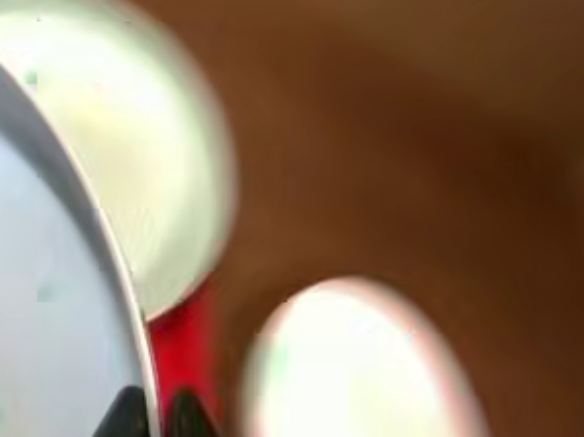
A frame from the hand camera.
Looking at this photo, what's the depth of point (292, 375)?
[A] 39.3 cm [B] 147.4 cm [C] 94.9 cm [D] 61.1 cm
A
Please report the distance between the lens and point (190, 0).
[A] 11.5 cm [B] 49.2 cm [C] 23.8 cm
B
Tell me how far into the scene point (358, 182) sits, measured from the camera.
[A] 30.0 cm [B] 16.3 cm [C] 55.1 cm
C
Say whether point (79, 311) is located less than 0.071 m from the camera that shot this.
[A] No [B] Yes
A
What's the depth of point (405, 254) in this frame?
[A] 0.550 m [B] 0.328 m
A
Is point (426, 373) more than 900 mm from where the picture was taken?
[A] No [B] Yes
A
